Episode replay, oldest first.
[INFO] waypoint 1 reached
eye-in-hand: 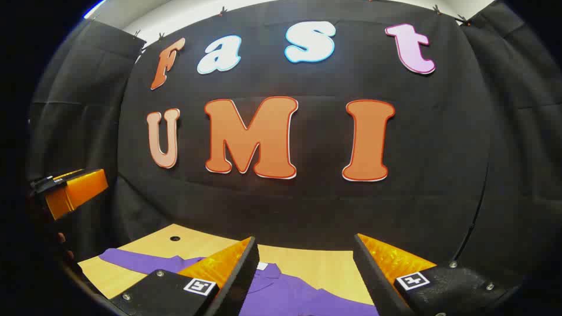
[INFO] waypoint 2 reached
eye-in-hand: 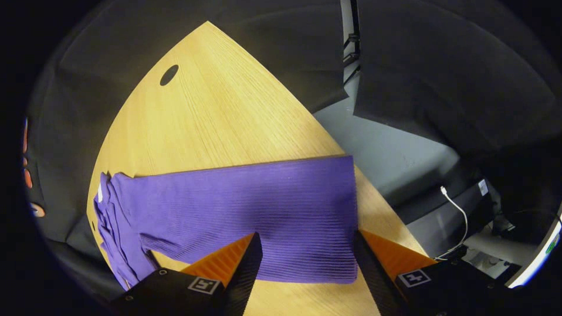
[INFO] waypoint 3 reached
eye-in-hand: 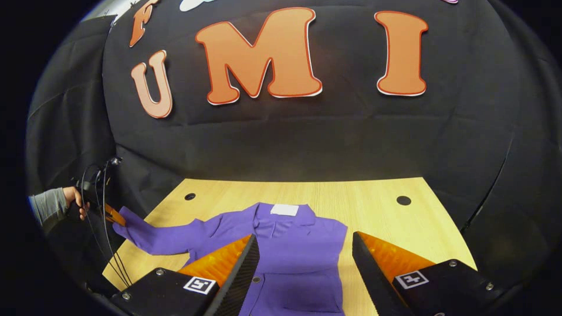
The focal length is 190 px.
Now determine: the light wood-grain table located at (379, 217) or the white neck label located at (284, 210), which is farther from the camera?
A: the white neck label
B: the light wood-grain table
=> A
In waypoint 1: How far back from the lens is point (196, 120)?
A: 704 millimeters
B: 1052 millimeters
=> A
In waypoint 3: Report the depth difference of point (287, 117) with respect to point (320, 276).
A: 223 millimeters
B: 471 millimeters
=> A
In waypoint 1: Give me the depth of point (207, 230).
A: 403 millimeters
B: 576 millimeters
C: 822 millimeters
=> C
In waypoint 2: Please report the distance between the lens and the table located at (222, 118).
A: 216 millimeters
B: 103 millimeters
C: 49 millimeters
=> A
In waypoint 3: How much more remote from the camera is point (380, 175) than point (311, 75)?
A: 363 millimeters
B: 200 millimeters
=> B
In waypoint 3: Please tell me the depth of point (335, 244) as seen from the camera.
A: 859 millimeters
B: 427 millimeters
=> B
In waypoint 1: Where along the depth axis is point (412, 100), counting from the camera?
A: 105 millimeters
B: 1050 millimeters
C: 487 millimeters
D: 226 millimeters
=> C
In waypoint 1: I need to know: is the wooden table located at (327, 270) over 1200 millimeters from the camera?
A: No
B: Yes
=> A
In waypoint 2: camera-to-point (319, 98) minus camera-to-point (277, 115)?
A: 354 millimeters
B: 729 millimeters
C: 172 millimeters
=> B
